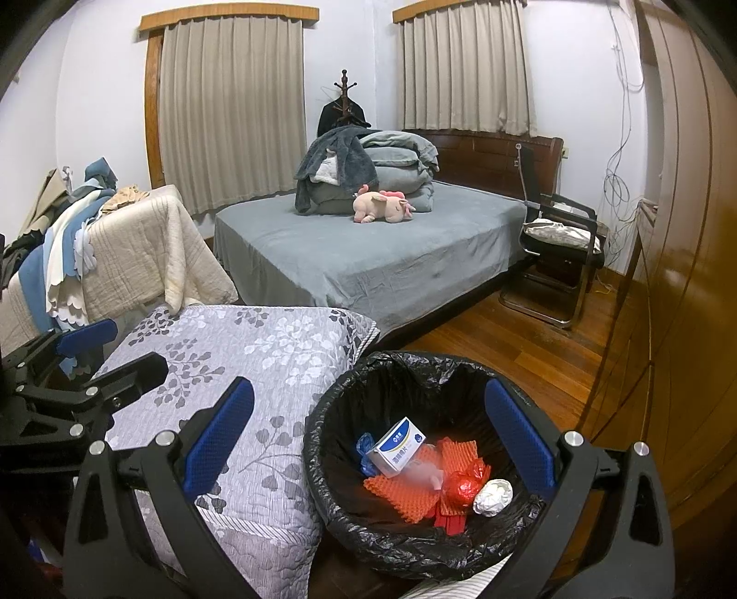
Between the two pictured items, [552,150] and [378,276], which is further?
[552,150]

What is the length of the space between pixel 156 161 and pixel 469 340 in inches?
109.97

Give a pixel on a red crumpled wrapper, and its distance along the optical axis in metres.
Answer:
(465,484), 0.322 metres

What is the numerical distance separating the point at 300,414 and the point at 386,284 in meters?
0.696

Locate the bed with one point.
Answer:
[369, 263]

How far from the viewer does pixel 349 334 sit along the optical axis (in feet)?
1.961

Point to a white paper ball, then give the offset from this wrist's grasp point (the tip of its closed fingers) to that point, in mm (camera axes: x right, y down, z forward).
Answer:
(493, 496), offset (168, 231, 163)

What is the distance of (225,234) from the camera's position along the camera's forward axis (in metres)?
1.715

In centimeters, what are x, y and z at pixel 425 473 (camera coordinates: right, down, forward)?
(8.3, 25.6, 36.0)

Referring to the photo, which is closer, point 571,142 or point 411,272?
point 411,272

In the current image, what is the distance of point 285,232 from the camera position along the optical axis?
1.289m

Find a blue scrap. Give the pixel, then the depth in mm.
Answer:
(364, 447), 424 mm

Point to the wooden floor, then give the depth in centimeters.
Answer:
[530,350], 118.4 centimeters

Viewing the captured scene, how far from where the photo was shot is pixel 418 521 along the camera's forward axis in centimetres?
31.1

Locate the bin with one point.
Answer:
(415, 544)

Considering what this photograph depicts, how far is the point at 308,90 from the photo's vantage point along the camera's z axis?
2323mm

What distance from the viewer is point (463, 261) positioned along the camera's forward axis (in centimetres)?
127.7

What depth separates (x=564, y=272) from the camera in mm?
1660

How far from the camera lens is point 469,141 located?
217.3 centimetres

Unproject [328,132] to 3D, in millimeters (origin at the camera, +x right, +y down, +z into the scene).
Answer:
(-250, -1020, 1478)

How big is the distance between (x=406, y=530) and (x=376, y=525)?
0.109 feet

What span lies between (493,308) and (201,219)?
8.444 feet

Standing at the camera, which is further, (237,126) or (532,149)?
(237,126)
